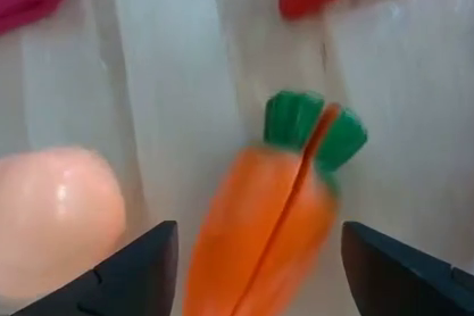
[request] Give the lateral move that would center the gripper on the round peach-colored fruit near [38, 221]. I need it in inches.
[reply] Left: 3.1 in.
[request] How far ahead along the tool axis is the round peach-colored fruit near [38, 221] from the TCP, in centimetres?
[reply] About 1.8 cm.
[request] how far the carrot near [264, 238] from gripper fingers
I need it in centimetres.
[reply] About 0.4 cm.
